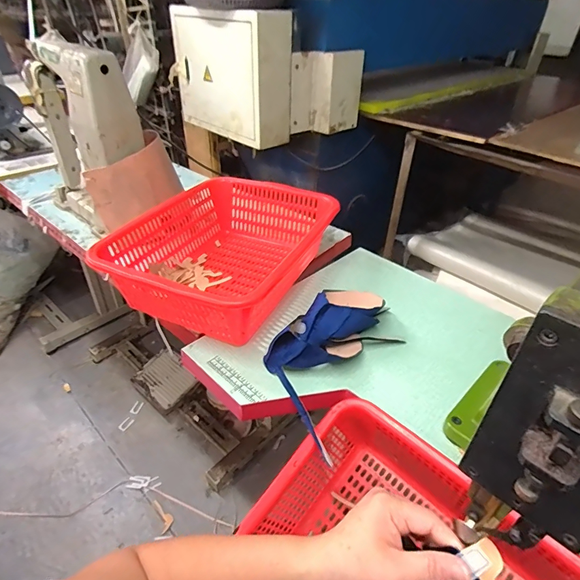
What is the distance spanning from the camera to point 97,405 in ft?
4.567

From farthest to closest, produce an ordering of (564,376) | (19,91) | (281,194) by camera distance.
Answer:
(19,91)
(281,194)
(564,376)

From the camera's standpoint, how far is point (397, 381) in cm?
61.1

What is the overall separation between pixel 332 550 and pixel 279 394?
0.907 ft

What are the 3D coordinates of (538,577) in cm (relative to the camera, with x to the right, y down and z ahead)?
(31.5, 36.5, 49.3)

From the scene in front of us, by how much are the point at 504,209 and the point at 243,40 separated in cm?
161.1

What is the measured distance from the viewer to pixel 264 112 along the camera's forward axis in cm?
125.2

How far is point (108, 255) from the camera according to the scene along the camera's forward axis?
0.690 m

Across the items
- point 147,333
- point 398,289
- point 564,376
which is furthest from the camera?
point 147,333

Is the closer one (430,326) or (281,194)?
(430,326)

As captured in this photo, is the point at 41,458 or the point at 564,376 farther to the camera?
the point at 41,458

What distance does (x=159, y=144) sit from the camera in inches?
33.35

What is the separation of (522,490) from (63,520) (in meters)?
1.298

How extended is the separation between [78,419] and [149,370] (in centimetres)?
28.0

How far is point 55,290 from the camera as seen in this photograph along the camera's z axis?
1820mm

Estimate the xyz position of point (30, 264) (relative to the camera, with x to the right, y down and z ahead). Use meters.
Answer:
(-0.990, -0.096, 1.484)

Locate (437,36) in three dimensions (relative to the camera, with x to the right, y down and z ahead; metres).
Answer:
(0.691, -1.187, 1.823)

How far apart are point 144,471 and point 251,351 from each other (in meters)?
0.885

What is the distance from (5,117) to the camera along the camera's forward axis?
1229mm

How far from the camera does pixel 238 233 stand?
3.110 feet

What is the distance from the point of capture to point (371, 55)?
155.0 centimetres

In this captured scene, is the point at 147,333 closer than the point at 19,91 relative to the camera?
Yes

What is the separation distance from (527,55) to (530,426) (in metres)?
2.620
